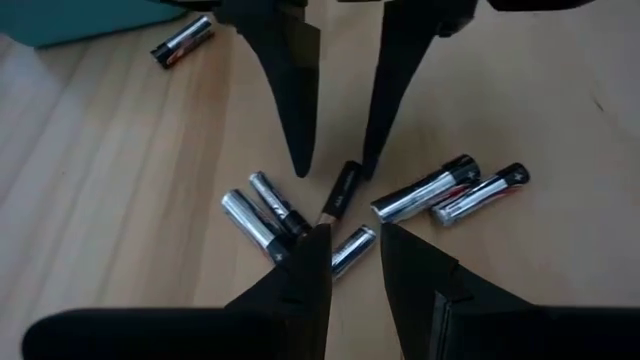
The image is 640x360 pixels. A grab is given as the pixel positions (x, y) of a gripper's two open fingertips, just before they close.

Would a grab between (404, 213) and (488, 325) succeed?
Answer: No

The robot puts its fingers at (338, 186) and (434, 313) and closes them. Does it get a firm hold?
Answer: No

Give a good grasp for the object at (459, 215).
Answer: [[419, 159], [481, 239]]

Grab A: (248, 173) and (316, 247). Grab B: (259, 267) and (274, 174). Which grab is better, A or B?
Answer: A

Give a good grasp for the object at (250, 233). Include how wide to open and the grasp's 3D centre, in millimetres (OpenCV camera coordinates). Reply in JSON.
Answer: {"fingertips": [[229, 252], [303, 184]], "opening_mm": 48, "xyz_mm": [-26, 17, 157]}

